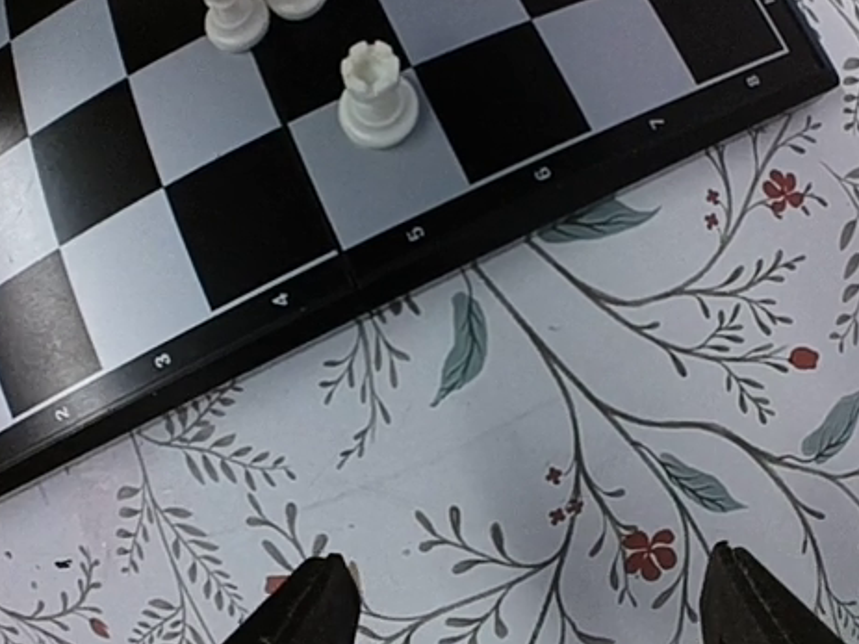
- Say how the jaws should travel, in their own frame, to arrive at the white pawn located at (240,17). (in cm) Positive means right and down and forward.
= -6.4, -8.3, 7.8
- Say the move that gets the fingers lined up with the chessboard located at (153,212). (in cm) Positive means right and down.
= -8.5, -4.3
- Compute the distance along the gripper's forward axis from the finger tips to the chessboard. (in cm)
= 6.0
